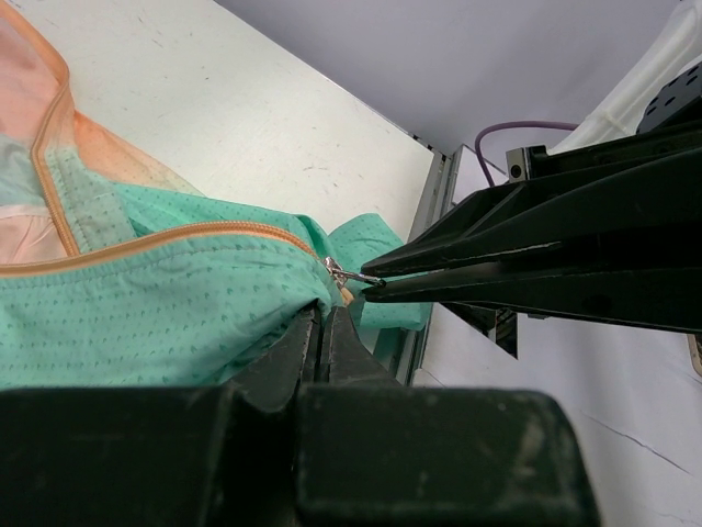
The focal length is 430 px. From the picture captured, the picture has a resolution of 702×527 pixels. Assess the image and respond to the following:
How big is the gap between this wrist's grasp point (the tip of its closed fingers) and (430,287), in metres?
0.041

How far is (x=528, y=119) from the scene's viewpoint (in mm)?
690

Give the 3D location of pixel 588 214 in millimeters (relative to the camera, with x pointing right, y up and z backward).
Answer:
(78, 17, -136)

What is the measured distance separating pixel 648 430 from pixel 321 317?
58.5 centimetres

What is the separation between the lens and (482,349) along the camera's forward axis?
45.6cm

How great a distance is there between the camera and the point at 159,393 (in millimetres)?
35

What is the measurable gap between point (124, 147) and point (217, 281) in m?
0.275

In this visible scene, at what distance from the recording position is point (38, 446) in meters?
0.032

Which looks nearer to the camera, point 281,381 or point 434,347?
point 281,381

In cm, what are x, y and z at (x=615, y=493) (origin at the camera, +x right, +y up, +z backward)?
(28.0, -23.1, -43.6)

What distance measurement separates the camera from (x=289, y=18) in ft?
2.242

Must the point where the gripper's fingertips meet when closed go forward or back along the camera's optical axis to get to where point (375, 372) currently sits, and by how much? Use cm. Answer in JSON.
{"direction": "back", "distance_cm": 6.1}

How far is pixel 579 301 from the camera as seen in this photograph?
0.146m

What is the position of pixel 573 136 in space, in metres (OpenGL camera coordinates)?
(0.231, 0.131, -0.428)

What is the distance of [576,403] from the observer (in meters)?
0.491

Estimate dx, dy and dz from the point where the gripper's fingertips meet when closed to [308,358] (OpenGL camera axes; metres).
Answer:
(-0.002, -0.004, 0.052)

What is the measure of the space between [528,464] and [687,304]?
13.6cm

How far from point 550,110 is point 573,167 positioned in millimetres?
591

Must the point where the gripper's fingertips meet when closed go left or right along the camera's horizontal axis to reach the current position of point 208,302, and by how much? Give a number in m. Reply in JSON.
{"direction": "left", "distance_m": 0.045}

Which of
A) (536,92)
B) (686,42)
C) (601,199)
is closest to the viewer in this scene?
(601,199)

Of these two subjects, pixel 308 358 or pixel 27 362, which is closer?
pixel 308 358

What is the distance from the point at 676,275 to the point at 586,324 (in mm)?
542

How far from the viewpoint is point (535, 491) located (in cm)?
3.0

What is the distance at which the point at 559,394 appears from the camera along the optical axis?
48.6cm

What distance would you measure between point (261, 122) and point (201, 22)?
198 mm

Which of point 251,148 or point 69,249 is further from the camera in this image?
point 251,148

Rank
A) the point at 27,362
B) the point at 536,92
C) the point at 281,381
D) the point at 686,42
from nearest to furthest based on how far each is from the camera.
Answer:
the point at 281,381 < the point at 27,362 < the point at 686,42 < the point at 536,92
